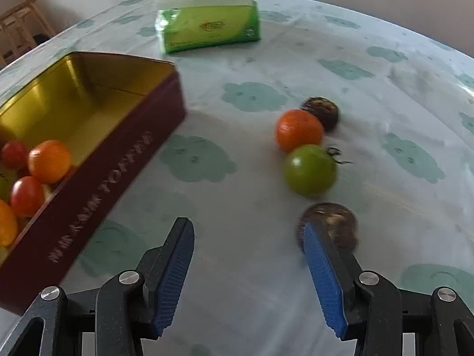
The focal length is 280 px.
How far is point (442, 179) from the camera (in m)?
0.196
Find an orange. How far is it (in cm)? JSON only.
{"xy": [297, 127], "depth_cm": 20.1}
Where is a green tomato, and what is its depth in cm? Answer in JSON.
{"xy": [309, 167], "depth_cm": 17.2}
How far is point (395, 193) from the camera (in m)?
0.190
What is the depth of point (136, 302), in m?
0.067
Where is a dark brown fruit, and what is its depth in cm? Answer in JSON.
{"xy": [319, 107], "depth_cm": 23.0}
